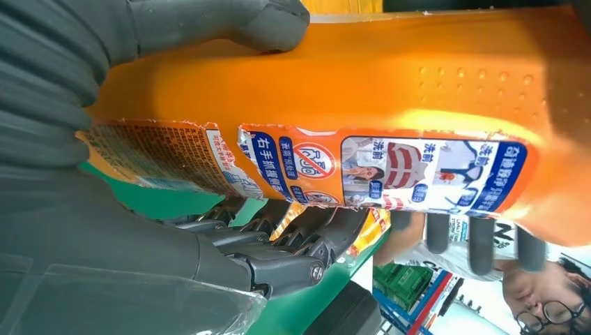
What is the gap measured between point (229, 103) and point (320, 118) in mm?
34

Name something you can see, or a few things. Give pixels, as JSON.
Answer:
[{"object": "torn label", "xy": [418, 168]}]

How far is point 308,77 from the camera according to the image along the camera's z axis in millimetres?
98

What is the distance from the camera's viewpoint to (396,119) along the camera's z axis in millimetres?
91

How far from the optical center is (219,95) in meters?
0.108

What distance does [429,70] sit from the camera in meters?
0.087

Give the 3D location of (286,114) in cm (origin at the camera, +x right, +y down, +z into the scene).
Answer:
(-0.3, -1.9, 10.1)

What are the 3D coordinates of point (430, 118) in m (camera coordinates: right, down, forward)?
(0.040, -0.016, 0.088)

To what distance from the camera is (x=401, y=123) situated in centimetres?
9.1

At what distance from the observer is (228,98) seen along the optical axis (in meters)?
0.107

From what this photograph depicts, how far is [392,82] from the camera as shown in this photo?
0.090 meters

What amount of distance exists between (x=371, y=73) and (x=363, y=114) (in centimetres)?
1.3

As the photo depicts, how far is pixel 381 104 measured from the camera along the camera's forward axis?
0.301 ft
